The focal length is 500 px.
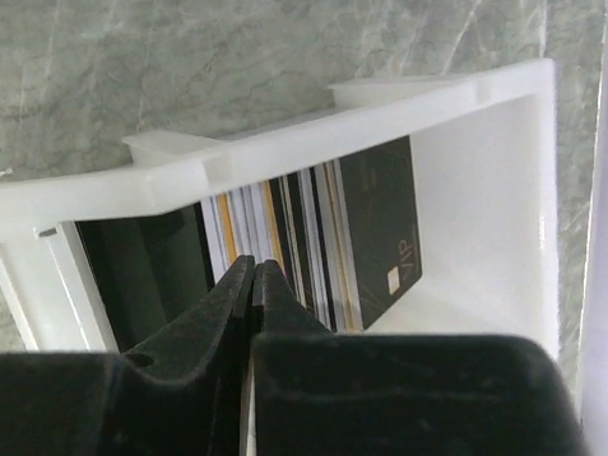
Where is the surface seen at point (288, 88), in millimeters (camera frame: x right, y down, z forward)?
(-6, -58, 207)

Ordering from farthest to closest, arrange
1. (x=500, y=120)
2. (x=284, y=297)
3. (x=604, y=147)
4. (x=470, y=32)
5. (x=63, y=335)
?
(x=604, y=147) > (x=470, y=32) > (x=500, y=120) > (x=63, y=335) > (x=284, y=297)

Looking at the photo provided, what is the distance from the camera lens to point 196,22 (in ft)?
0.594

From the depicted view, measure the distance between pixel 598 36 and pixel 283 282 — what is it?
0.955 ft

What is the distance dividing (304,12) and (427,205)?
103 mm

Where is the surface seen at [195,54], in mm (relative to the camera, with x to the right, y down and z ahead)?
(-41, -65, 183)

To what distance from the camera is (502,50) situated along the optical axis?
267 millimetres

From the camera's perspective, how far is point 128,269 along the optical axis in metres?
0.172

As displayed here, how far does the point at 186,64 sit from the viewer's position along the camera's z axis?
183mm

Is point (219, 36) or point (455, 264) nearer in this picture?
point (219, 36)

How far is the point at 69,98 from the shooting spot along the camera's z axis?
0.165 meters

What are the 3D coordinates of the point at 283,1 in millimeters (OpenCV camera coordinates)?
(-8, -91, 197)

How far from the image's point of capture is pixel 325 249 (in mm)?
205

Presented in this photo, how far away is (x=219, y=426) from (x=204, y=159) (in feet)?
0.222

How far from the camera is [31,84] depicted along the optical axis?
15.8 cm

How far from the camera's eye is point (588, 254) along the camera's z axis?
0.354 metres

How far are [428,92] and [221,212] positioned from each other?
82 mm

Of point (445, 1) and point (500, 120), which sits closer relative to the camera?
point (500, 120)

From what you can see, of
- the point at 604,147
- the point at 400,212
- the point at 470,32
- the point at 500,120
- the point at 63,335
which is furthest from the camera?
the point at 604,147

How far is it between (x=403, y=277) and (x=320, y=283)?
47mm

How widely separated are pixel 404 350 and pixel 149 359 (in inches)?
2.04

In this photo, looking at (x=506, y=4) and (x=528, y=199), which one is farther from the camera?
(x=506, y=4)

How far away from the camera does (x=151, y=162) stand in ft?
0.519
